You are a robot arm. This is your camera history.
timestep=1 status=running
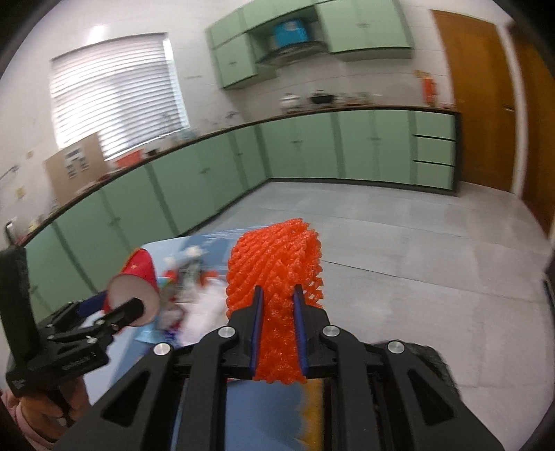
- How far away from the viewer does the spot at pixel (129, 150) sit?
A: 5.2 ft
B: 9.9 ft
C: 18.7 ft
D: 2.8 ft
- A
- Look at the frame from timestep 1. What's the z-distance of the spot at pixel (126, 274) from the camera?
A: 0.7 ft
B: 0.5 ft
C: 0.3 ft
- B
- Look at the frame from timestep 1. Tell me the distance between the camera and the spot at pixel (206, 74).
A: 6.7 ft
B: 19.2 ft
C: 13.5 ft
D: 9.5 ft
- A
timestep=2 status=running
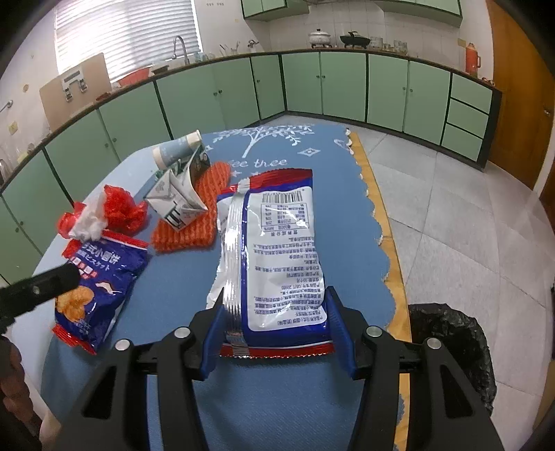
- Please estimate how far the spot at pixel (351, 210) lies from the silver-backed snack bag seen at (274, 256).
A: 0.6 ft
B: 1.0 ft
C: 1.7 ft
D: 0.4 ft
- D
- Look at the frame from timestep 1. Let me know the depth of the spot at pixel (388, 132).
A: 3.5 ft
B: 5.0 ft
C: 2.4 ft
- B
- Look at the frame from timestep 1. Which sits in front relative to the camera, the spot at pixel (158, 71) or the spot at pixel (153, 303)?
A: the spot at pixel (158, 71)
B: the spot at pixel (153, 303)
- B
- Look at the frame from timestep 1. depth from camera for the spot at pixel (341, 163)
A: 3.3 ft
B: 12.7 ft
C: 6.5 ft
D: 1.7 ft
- C
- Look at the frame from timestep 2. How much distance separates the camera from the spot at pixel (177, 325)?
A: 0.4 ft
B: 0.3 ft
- A
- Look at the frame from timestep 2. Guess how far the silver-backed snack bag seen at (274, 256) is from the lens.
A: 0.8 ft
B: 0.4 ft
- B
